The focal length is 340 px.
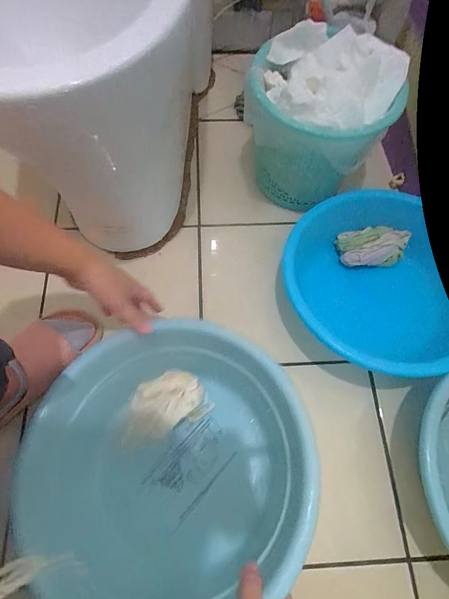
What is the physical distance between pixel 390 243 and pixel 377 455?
0.414m

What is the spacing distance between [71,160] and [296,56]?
0.437 m

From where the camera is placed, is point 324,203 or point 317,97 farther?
point 324,203

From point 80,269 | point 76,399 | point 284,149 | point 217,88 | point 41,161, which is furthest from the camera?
point 217,88

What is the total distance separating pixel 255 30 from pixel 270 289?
666 millimetres

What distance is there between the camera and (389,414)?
0.678 metres

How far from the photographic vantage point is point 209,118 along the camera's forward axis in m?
0.870

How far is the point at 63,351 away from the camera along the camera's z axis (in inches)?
24.26

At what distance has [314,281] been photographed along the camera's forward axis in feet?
2.134

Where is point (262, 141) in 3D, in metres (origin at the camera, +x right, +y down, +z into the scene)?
(0.066, -0.276, 0.597)

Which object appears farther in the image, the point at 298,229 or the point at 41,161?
the point at 298,229

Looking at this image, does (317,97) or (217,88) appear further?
(217,88)

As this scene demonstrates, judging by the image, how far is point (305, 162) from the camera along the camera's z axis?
60.4cm

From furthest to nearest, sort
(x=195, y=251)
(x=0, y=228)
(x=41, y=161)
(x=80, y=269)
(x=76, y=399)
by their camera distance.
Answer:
(x=195, y=251) → (x=76, y=399) → (x=41, y=161) → (x=80, y=269) → (x=0, y=228)

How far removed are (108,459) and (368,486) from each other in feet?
1.586

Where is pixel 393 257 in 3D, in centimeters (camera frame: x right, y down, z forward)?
(33.5, -8.3, 67.9)

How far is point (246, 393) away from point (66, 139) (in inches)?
17.48

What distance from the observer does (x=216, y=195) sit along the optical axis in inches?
33.72

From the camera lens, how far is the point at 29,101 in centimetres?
35.3

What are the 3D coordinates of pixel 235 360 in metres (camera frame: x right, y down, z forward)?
(0.016, 0.093, 0.522)

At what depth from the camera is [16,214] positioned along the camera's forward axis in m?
0.343

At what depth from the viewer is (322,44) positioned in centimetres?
59.7

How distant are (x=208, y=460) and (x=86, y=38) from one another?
1.002 meters
